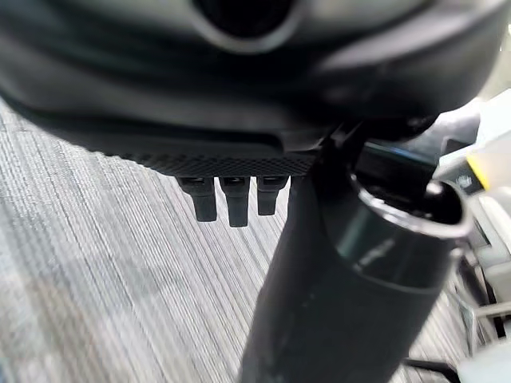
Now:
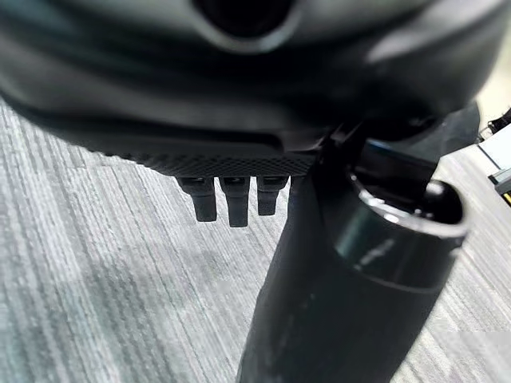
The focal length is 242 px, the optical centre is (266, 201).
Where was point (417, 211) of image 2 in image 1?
on the gripper
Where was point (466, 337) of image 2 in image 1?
hidden
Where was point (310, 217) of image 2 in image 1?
on the gripper
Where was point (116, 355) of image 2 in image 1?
[12, 260]
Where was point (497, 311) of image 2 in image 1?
hidden
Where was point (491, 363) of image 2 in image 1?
hidden
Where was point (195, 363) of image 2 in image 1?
[85, 271]
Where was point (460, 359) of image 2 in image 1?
hidden
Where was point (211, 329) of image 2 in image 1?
[102, 250]
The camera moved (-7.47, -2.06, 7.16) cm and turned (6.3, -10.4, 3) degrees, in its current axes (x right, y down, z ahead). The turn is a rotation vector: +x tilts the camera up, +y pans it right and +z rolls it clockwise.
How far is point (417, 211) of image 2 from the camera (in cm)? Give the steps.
In image 1: it moves with the camera, so can't triangulate
Depth ≈ 6.5 cm
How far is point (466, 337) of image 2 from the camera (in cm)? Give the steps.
In image 1: hidden, so can't triangulate
Depth ≈ 38.7 cm
